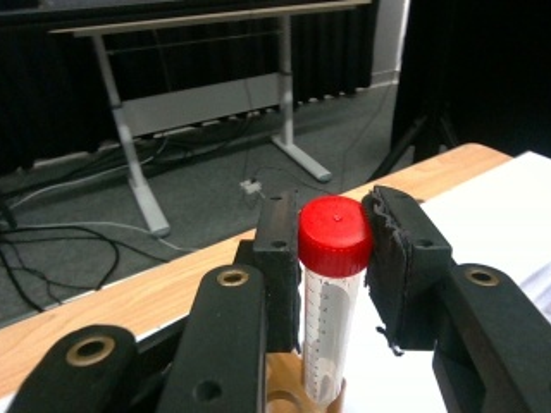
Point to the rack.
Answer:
[302, 389]

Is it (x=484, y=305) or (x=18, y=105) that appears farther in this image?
(x=18, y=105)

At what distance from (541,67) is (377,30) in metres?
1.677

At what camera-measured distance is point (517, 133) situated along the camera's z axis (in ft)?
3.779

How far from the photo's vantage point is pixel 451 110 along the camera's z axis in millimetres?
1427

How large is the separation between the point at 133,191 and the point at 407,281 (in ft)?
5.748

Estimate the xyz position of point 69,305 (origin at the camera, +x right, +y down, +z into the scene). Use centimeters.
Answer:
(-20.7, 10.0, 39.0)

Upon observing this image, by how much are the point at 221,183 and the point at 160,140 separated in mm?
533

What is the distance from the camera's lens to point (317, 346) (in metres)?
0.117

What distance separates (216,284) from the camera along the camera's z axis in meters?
0.070

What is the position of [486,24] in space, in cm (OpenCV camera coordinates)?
(68.0, -58.5, 115.4)

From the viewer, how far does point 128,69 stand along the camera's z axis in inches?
66.98

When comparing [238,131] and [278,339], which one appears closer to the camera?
[278,339]

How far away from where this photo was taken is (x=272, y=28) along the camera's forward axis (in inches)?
76.04

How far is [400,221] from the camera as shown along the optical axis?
0.082 metres

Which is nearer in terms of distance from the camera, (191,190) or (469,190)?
(469,190)

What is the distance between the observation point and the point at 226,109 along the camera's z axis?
1.750 m

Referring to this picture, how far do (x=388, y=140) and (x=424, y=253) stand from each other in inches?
80.60
